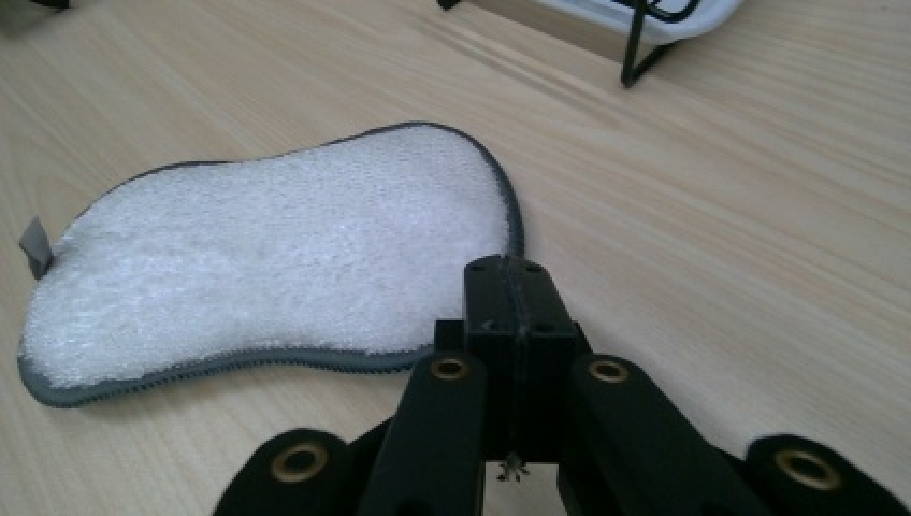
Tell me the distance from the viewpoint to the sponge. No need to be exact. It's 17 cm away.
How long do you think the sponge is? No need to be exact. Roughly 18 cm at its longest.
